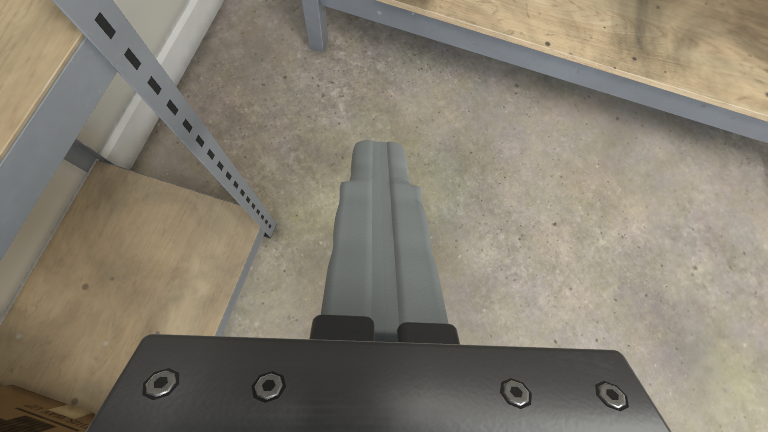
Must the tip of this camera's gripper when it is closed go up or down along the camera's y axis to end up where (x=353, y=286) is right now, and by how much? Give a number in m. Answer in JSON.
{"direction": "down", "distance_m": 0.041}

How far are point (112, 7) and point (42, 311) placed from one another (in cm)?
72.8

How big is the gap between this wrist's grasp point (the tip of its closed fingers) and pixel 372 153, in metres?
0.017

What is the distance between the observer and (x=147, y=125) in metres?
0.949

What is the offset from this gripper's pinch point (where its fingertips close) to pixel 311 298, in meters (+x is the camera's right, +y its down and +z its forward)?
(-0.166, 0.217, 0.720)

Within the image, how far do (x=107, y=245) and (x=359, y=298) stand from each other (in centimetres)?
90.4

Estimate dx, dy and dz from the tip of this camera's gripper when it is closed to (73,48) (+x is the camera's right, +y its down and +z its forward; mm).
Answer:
(-225, -98, 113)

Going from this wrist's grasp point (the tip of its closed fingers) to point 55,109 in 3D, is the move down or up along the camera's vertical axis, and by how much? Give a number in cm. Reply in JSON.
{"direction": "up", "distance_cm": 5.3}

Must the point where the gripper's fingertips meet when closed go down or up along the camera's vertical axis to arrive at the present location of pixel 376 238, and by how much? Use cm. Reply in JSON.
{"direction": "down", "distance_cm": 3.1}

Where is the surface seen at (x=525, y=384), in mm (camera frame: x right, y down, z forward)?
(22, 26, 59)

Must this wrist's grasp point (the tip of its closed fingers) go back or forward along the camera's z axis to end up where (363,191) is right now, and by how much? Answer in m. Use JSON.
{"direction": "back", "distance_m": 0.043}

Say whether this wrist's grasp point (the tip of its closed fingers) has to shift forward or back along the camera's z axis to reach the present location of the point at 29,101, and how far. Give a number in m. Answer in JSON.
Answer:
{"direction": "forward", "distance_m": 0.097}

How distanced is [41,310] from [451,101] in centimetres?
104.7

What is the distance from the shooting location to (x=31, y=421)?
598mm

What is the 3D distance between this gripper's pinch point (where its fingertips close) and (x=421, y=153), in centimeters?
86.4

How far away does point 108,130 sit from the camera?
0.851 metres

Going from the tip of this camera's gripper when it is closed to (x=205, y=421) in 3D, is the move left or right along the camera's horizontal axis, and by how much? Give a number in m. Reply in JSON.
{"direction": "left", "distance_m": 0.021}

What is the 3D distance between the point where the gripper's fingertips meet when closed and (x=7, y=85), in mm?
287

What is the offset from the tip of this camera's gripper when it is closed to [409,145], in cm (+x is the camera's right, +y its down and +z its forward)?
(7.1, -16.4, 85.0)

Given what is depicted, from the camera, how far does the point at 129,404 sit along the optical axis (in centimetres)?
5.2
